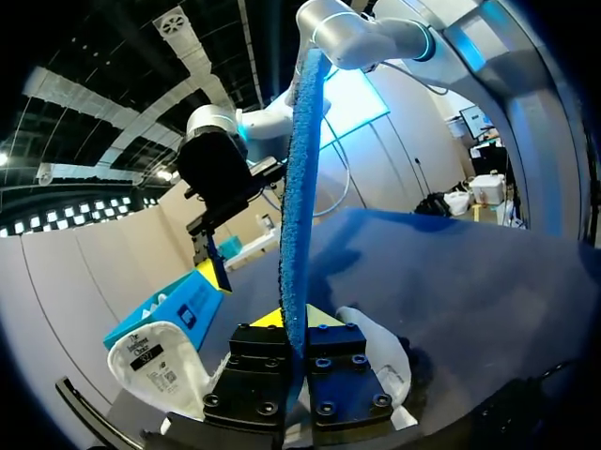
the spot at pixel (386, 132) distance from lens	191.9 cm
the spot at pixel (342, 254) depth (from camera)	50.1 cm
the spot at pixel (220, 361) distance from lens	29.4 cm
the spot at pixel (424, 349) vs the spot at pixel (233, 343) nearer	The spot at pixel (233, 343)
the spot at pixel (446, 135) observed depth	185.2 cm
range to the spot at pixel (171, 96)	319.1 cm
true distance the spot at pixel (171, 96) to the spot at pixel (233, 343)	541.1 cm
